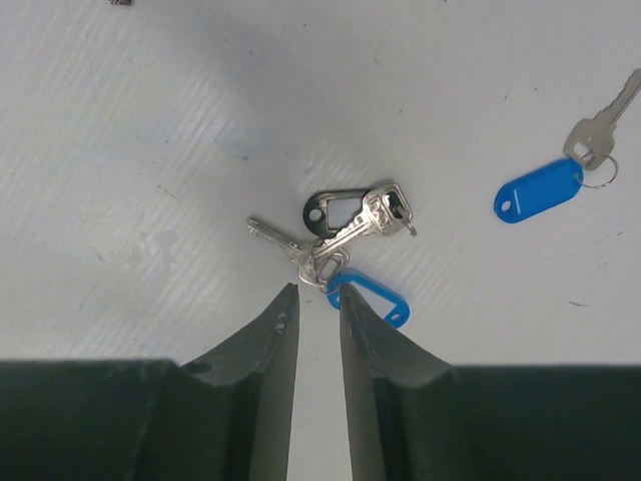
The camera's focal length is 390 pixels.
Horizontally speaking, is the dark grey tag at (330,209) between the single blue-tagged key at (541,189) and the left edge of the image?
yes
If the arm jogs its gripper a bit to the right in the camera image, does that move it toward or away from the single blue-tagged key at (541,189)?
toward
